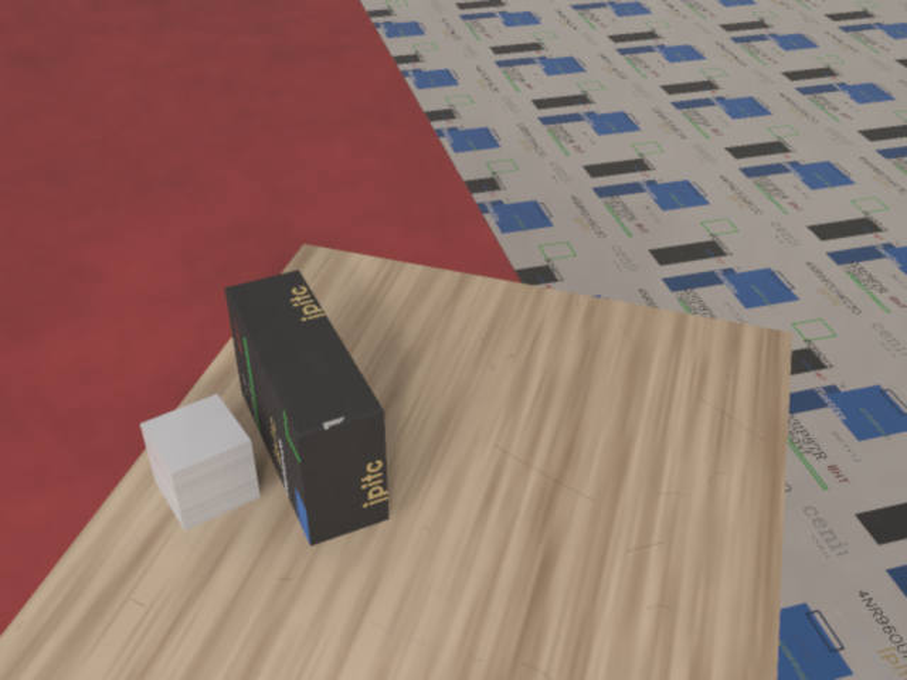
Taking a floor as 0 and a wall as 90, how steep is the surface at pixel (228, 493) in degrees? 90
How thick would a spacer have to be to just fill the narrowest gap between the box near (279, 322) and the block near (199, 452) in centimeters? 0.9
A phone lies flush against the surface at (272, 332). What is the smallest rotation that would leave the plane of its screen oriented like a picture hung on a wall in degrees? 90
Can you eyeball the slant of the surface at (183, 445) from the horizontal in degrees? 0
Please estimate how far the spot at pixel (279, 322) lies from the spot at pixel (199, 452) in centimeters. 5.3
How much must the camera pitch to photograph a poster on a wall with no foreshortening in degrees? 39
